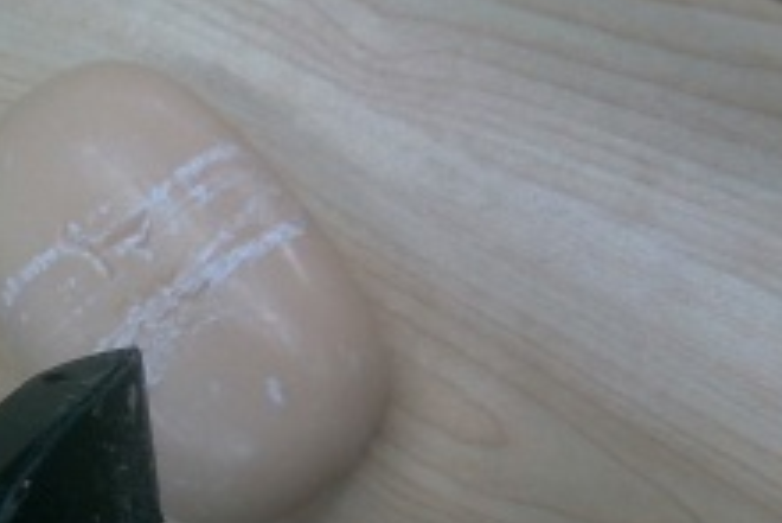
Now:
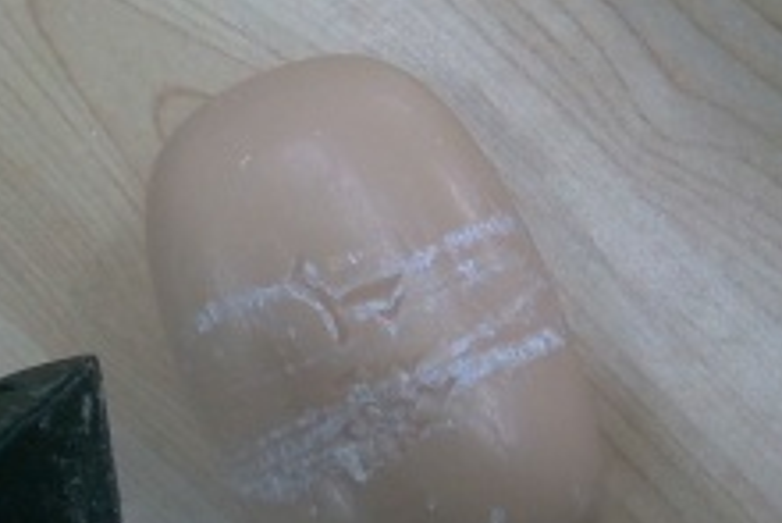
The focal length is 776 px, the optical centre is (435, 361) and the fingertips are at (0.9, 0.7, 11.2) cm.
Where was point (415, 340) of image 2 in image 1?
[168, 258]
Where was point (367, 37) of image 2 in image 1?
[126, 55]
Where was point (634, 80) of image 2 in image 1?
[346, 19]
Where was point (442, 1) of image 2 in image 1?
[176, 8]
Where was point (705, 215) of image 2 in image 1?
[436, 109]
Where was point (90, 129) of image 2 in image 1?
out of view
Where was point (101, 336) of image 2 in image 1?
out of view
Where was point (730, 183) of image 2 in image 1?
[450, 76]
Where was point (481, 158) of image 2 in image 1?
[206, 109]
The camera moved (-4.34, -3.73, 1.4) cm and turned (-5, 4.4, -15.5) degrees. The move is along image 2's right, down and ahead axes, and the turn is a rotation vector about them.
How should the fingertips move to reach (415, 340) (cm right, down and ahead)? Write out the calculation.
In image 1: (168, 258)
Lens distortion: small
Without the rotation = (168, 258) rotated by (5, -4.4, 15.5) degrees = (143, 105)
Shift in x = 143 − 415 = -272 px
Pixels from centre = 143 − 435 = -292 px
Depth = (focal length × move right − pixels from centre × move ahead) / shift = (776 × (-4.34) − (-292) × 1.4) / (-272) = (-3367.84 − (-408.8)) / (-272) = -2959.04 / (-272) = 10.9 cm
Right of the camera = (x − centre x) × depth / focal length = (415 − 435) × 10.9 / 776 = -0.3 cm
Down from the camera = (y − centre y) × depth / focal length = (340 − 361) × 10.9 / 776 = -0.3 cm
Offset = (right, down, depth) − fingertips = (-0.3, -0.3, 10.9) − (0.9, 0.7, 11.2) = (-1.2, -1.0, -0.3) cm
Between the fingers? maybe
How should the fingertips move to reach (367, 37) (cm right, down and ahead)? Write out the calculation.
In image 1: (126, 55)
Lens distortion: small
Without the rotation = (126, 55) rotated by (5, -4.4, 15.5) degrees = (151, -123)
Shift in x = 151 − 367 = -216 px
Pixels from centre = 151 − 435 = -284 px
Depth = (focal length × move right − pixels from centre × move ahead) / shift = (776 × (-4.34) − (-284) × 1.4) / (-216) = (-3367.84 − (-397.6)) / (-216) = -2970.24 / (-216) = 13.8 cm
Right of the camera = (x − centre x) × depth / focal length = (367 − 435) × 13.8 / 776 = -1.2 cm
Down from the camera = (y − centre y) × depth / focal length = (37 − 361) × 13.8 / 776 = -5.8 cm
Offset = (right, down, depth) − fingertips = (-1.2, -5.8, 13.8) − (0.9, 0.7, 11.2) = (-2.1, -6.5, 2.6) cm
Between the fingers? no
